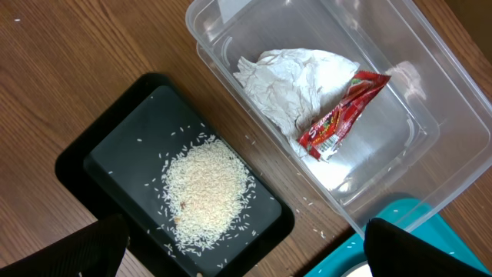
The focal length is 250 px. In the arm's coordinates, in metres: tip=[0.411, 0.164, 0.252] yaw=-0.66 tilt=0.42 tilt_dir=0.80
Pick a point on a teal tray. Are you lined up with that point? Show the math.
Teal tray: pixel (434, 231)
Spot straight below the gripper: (237, 157)
Gap right in the image ~ 0.287 m
Gap up in the image ~ -0.107 m
Image right, in the arm's axes = (cos(yaw), sin(yaw)) = (cos(-0.66), sin(-0.66)) = (0.790, -0.613)
Image up, in the arm's axes = (-sin(yaw), cos(yaw)) = (0.613, 0.790)
Move = gap right * image right + gap up * image up = 0.287 * (0.790, -0.613) + (-0.107) * (0.613, 0.790) = (0.161, -0.260) m
Target = tip + move = (0.411, 0.164) + (0.161, -0.260) = (0.572, -0.096) m
Distance to move = sqrt(0.161**2 + (-0.260)**2) = 0.306 m
Lined up (within 0.02 m)? 0.306 >= 0.02, so no
